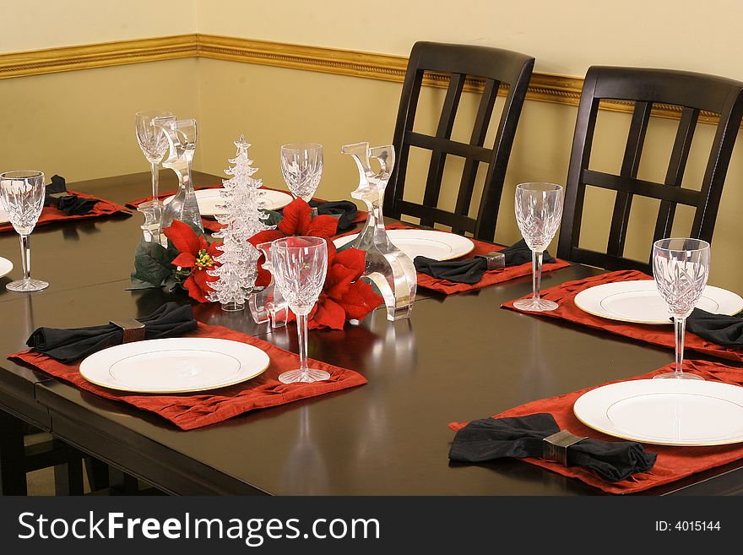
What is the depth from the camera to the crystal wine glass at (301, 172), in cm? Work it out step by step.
Edge pixels: (305, 143), (305, 202)
Physical size across the view: about 11.4 cm
Size in the image = 202 - 143 = 59 px
Focal length: about 1070 px
Depth = focal length * physical size / size in the image = 1070 * 11.4 / 59 = 206.7 cm
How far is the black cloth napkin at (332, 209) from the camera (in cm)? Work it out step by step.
Edge pixels: (310, 206), (357, 206)
Physical size across the view: about 10.0 cm
Size in the image = 357 - 310 = 47 px
Depth = focal length * physical size / size in the image = 1070 * 10.0 / 47 = 227.7 cm
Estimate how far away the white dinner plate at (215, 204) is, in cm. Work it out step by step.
Edge pixels: (163, 204), (287, 193)
Physical size across the view: about 28.3 cm
Size in the image = sqrt((287 - 163)^2 + (204 - 193)^2) = 124 px
Depth = focal length * physical size / size in the image = 1070 * 28.3 / 124 = 244.2 cm
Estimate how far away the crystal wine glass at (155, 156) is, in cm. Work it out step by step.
Edge pixels: (169, 114), (151, 200)
Physical size across the view: about 18.5 cm
Size in the image = sqrt((169 - 151)^2 + (200 - 114)^2) = 88 px
Depth = focal length * physical size / size in the image = 1070 * 18.5 / 88 = 224.9 cm
